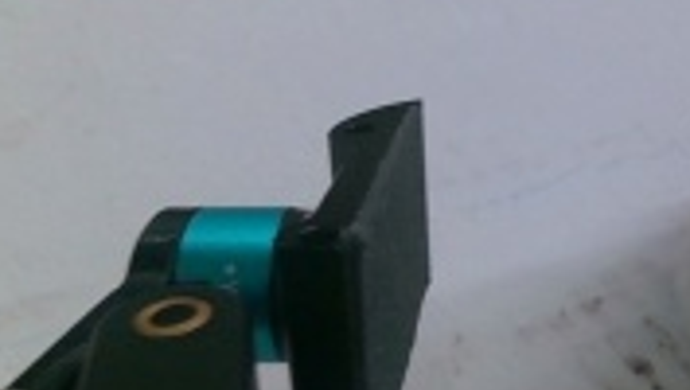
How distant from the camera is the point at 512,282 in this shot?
20.6cm

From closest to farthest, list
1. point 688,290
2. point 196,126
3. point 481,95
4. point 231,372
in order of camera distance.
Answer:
point 231,372
point 688,290
point 196,126
point 481,95

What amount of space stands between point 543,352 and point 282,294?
0.123 metres

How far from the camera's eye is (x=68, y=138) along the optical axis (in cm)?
22.4

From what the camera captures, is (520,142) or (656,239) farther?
(520,142)

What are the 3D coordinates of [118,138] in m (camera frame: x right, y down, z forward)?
(-0.054, -0.014, 0.226)

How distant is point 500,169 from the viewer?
0.767ft

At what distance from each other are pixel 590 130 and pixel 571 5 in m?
0.071

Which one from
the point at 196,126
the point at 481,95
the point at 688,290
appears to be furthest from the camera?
the point at 481,95

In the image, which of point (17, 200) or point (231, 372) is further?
point (17, 200)

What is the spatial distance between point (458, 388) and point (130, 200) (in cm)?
8.7

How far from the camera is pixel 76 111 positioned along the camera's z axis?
9.07 inches

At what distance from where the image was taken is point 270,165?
0.225 m

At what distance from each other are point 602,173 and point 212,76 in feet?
0.372

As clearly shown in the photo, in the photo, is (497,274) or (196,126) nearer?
(497,274)

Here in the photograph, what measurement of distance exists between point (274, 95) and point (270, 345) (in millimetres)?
164

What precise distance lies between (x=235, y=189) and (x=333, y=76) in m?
0.054

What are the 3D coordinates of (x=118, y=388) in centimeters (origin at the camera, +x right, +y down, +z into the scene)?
(-1.6, 1.4, 6.8)

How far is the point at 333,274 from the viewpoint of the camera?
0.267 ft

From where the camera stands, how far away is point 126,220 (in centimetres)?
20.8

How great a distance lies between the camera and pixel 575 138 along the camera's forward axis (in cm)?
24.8

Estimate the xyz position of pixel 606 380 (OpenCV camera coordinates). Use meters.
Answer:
(0.060, 0.043, 0.188)

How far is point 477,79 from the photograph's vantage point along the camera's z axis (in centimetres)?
26.1
